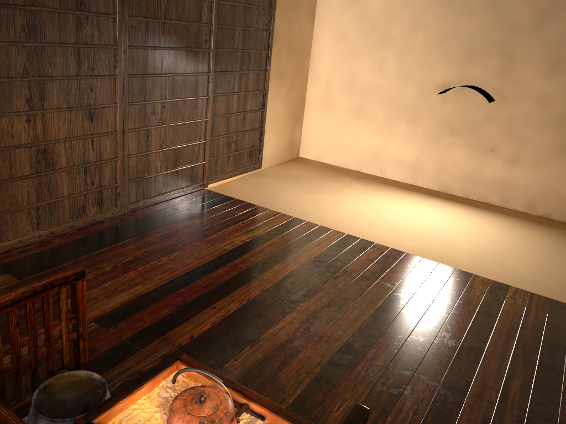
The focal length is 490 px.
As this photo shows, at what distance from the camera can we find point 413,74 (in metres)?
5.02

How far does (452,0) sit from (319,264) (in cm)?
306

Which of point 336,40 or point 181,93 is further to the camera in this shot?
point 336,40

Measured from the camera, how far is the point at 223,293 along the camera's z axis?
2735mm

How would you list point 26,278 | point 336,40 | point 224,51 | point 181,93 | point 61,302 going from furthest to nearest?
point 336,40, point 224,51, point 181,93, point 26,278, point 61,302

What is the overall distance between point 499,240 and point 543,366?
179cm

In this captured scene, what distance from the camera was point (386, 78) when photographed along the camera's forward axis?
518 centimetres

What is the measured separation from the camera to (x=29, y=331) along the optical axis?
5.64 ft

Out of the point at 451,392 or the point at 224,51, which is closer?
the point at 451,392

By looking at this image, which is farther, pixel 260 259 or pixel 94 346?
pixel 260 259

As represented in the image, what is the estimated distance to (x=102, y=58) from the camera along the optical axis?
3.19 m

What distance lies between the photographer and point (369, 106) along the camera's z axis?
17.5ft

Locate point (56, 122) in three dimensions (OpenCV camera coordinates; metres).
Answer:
(-1.40, -0.46, 3.02)

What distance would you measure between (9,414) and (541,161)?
4.67 m

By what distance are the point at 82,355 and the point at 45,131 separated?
1592 mm

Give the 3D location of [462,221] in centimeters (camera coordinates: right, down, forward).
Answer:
(160, 21, 436)

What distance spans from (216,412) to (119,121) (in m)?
2.50

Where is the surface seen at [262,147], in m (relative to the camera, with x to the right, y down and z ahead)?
(-0.21, -0.53, 5.14)

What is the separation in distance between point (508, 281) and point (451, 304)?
2.41 feet

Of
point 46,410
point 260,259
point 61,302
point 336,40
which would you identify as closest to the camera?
point 46,410

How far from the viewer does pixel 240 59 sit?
448 centimetres

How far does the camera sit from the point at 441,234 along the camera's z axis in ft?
13.2

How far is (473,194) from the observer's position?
16.3 feet
